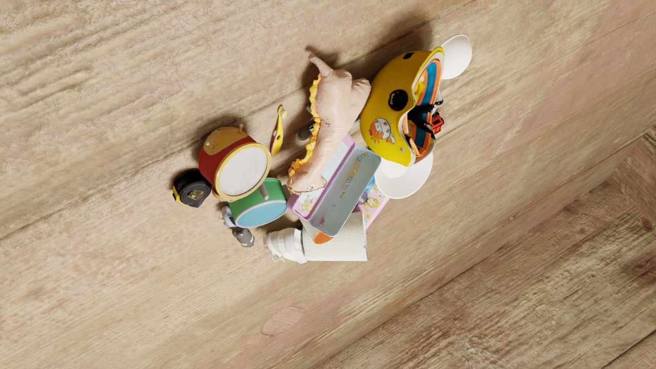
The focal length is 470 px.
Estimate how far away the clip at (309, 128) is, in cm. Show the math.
Edge pixels: (306, 108), (360, 118)
Actual size ≈ 11.2 cm
Apparent size = √((360 − 306)² + (118 − 108)²) = 55 px
Distance from the camera = focal length × actual size / apparent size = 470 × 11.2 / 55 = 95.7 cm
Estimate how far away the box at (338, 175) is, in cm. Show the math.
Edge pixels: (363, 147), (306, 228)
Actual size ≈ 21.6 cm
Apparent size = √((363 − 306)² + (228 − 147)²) = 99 px
Distance from the camera = focal length × actual size / apparent size = 470 × 21.6 / 99 = 102.5 cm
